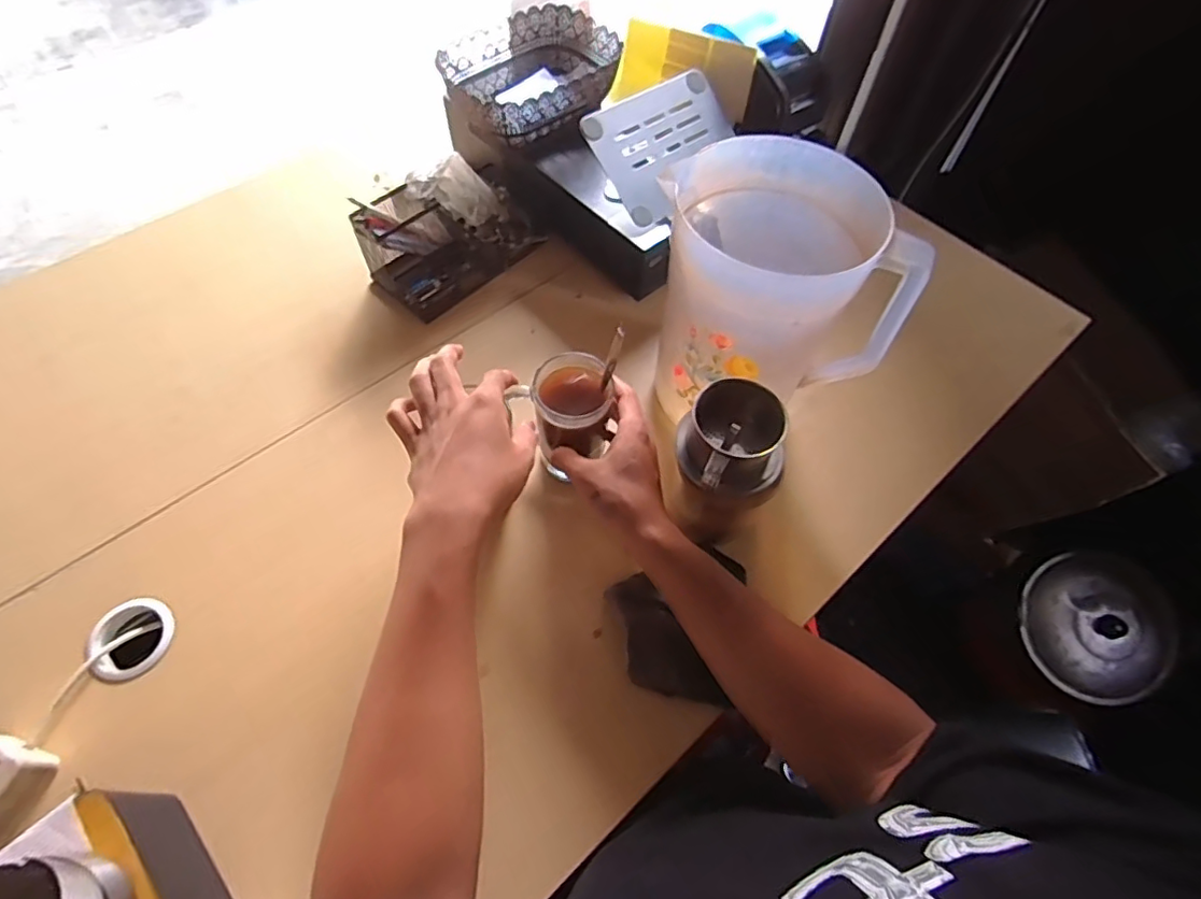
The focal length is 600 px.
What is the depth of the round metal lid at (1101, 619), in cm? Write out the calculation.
Endpoints: (1019, 629), (1182, 629)
Actual span ≈ 34.3 cm
Span in pixels = 1182 - 1019 = 163 px
Depth = focal length × actual span / span in pixels = 600 × 34.3 / 163 = 126.3 cm
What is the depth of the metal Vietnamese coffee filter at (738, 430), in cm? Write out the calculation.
Endpoints: (732, 378), (733, 497)
Actual span ≈ 9.8 cm
Span in pixels = √((733 - 732)² + (497 - 378)²) = 119 px
Depth = focal length × actual span / span in pixels = 600 × 9.8 / 119 = 49.4 cm
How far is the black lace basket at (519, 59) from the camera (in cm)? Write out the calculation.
Endpoints: (448, 123), (620, 40)
Actual span ≈ 23.2 cm
Span in pixels = √((620 - 448)² + (123 - 40)²) = 191 px
Depth = focal length × actual span / span in pixels = 600 × 23.2 / 191 = 72.9 cm
